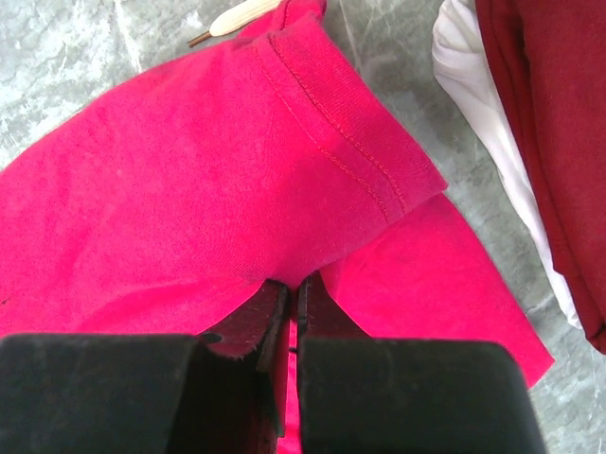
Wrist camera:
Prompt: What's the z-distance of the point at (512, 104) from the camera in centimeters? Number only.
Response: 18.3

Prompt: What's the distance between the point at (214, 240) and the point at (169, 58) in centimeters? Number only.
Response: 11.3

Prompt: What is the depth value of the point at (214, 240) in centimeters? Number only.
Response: 14.8

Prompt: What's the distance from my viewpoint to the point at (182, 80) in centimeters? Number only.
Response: 15.9

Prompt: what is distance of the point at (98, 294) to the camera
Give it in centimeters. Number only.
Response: 17.5

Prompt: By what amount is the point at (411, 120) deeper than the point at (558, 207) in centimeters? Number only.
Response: 2.8

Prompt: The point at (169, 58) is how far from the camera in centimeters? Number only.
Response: 19.7

